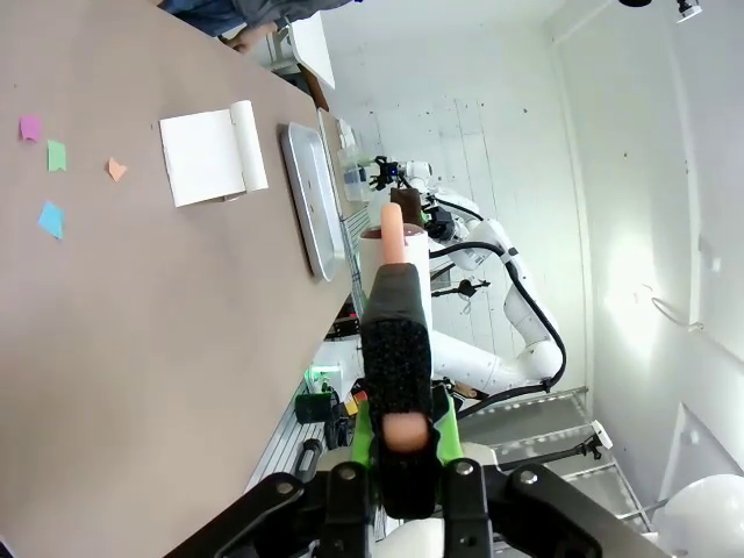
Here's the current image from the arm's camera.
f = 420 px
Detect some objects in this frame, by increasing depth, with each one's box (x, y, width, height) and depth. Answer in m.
1. pink sticky note: [20, 115, 21, 27], 0.225 m
2. blue sticky note: [38, 202, 26, 37], 0.250 m
3. green sticky note: [48, 140, 18, 32], 0.254 m
4. orange sticky note: [108, 158, 19, 25], 0.332 m
5. open white notebook: [160, 101, 109, 106], 0.445 m
6. gray metal tray: [281, 123, 63, 158], 0.990 m
7. clear plastic container: [337, 144, 34, 58], 2.349 m

